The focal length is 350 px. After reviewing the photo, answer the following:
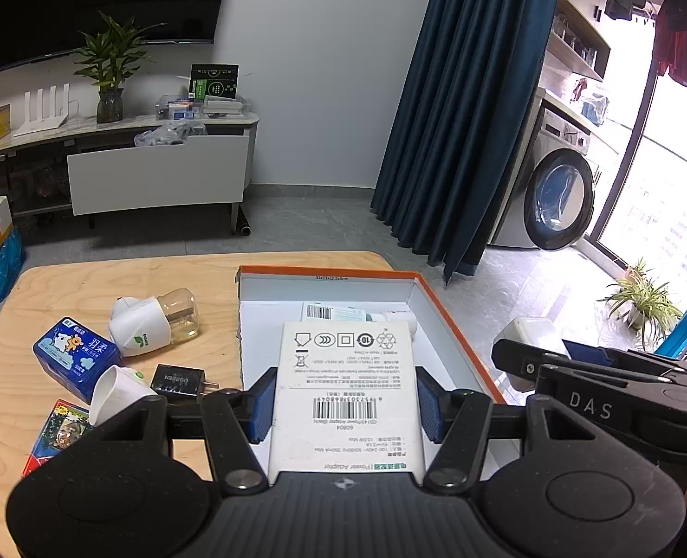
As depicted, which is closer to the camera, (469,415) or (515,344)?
(469,415)

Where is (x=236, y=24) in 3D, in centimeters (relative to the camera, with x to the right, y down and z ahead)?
(-44.0, -105.9, 109.6)

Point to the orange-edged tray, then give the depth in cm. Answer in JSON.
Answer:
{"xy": [456, 334], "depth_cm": 36.5}

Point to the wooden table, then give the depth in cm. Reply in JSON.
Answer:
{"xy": [117, 277], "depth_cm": 39.1}

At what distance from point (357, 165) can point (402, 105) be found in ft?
1.352

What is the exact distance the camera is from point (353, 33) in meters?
1.281

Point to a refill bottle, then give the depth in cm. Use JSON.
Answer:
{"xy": [156, 321], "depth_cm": 29.2}

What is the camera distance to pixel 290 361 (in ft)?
0.459

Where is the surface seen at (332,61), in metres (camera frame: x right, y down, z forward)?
(-0.054, -0.988, 1.345)

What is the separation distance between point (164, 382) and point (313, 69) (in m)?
1.495

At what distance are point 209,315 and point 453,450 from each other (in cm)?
35.6

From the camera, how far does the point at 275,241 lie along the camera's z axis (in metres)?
1.326

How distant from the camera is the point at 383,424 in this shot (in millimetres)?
119

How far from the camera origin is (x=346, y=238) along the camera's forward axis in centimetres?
147.3

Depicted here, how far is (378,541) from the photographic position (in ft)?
0.139

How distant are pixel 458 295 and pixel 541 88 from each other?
3.614ft

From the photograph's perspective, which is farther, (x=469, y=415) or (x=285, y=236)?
(x=285, y=236)

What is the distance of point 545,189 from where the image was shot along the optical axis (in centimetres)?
145.8

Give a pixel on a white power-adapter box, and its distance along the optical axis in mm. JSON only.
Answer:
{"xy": [346, 388], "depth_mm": 130}

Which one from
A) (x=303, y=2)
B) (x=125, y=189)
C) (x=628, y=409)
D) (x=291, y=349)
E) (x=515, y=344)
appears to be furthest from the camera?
(x=303, y=2)

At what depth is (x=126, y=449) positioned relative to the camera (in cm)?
5.9
